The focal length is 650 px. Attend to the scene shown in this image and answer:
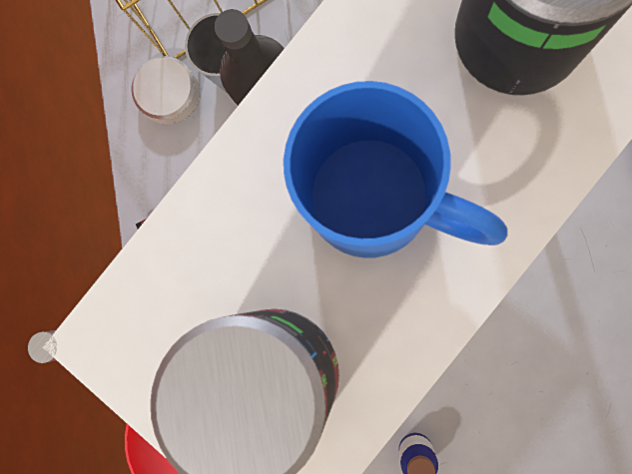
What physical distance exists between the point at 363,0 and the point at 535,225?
16.6 cm

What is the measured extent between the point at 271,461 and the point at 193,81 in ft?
2.204

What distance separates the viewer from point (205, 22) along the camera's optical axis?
779 mm

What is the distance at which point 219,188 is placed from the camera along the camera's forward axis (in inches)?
15.28

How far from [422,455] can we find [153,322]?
0.453 metres

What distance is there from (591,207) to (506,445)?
1.036 feet

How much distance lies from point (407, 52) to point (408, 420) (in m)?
0.557

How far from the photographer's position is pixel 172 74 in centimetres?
85.1

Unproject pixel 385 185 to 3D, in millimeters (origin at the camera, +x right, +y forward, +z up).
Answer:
(40, 375, 30)

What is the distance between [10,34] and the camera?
1.002 metres

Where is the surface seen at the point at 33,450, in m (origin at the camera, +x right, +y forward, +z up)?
(-0.380, 0.876, -0.287)

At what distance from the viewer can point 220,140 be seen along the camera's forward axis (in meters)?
0.390

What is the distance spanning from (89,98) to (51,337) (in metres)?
0.986

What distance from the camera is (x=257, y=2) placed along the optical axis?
874mm

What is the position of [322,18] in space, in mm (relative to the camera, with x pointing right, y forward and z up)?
(4, 391, 131)

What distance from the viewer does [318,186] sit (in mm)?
379

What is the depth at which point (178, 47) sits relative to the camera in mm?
890

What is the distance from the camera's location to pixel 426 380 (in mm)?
368
